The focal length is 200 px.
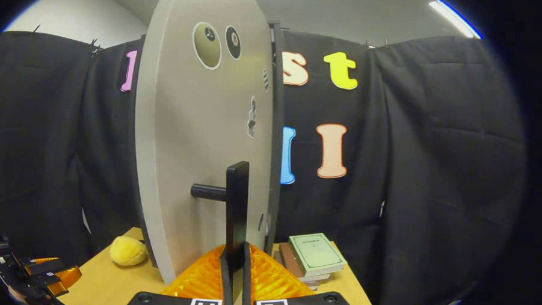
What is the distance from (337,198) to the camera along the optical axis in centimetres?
89.0

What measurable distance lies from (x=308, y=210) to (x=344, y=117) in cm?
54.4

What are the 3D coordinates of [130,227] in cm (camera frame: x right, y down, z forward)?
(-84.2, 51.4, 84.8)

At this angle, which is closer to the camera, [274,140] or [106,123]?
[274,140]

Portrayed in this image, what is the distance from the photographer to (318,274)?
52.1 centimetres

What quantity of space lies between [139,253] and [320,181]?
0.911 m

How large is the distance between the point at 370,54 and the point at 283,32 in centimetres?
55.3

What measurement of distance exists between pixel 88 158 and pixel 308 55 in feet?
4.619

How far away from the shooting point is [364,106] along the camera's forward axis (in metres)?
0.913

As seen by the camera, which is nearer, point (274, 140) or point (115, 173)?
point (274, 140)

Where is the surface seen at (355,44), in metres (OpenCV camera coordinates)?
(0.566, -0.764, 0.929)

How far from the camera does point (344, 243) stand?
881 millimetres

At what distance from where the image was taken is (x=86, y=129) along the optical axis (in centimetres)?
73.0

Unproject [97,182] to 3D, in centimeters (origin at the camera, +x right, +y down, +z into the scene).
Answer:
(-99.7, 18.1, 75.5)

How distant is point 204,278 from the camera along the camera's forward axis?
7.8cm

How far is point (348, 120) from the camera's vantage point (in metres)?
0.899

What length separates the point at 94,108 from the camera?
0.751m

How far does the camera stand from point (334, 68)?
0.901 meters

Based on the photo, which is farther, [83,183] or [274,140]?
[83,183]

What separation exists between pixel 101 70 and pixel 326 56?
1387mm

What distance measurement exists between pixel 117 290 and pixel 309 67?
142.2cm
